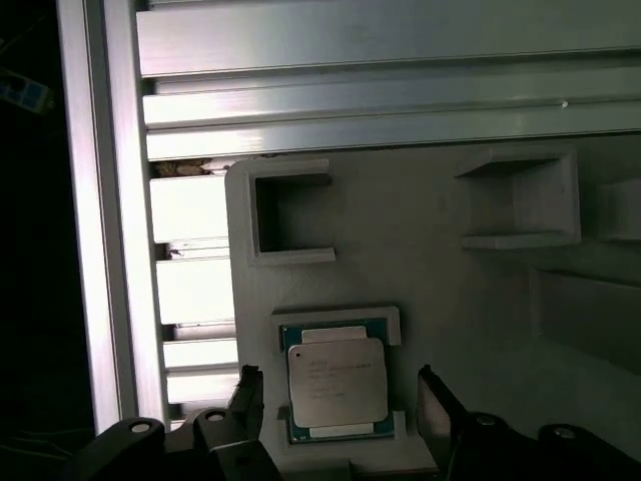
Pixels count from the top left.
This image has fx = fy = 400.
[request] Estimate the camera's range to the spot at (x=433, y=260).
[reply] 18.6cm
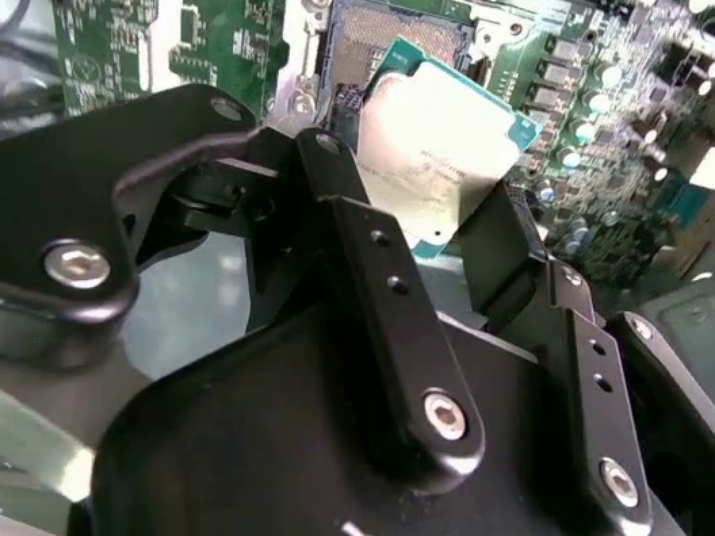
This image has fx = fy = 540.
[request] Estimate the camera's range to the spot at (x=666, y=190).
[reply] 26.3cm
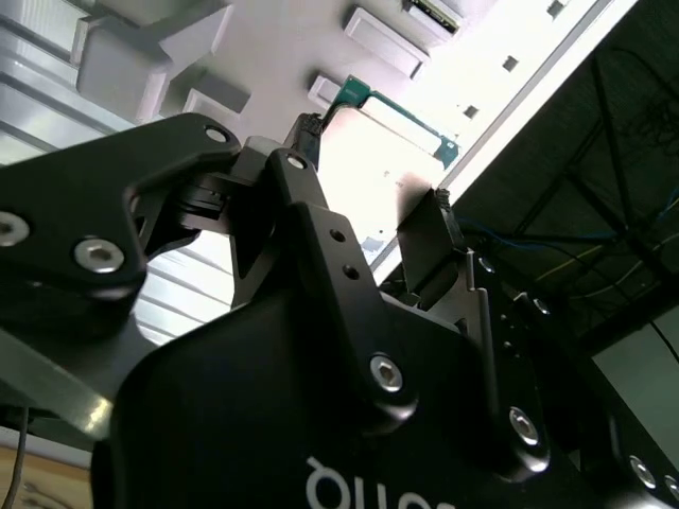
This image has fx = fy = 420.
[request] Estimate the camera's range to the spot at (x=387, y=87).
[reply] 29.0cm
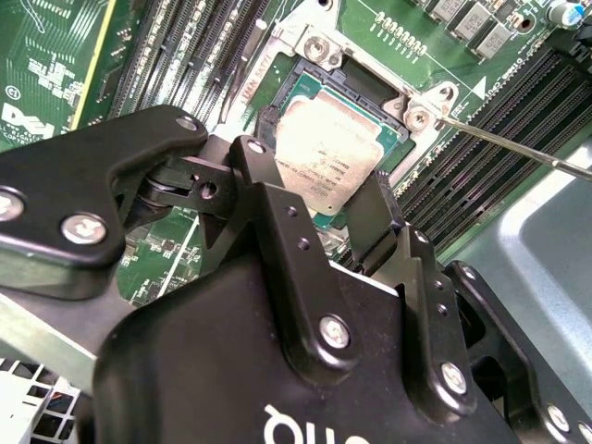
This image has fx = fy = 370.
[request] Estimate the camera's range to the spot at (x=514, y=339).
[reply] 10.2cm
